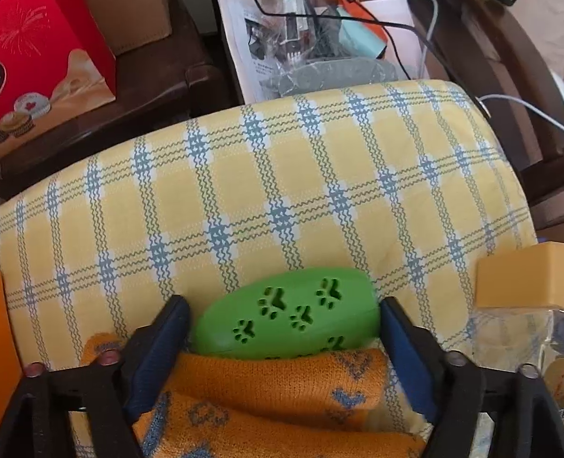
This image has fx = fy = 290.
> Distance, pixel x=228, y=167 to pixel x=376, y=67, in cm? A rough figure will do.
27 cm
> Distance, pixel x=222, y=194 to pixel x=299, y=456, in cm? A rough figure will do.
11 cm
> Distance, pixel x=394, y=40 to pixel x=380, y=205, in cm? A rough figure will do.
42 cm
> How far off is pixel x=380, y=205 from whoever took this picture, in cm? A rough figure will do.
14 cm
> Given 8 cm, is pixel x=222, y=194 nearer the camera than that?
no
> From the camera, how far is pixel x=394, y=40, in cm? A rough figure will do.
39 cm
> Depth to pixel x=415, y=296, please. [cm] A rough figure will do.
13 cm
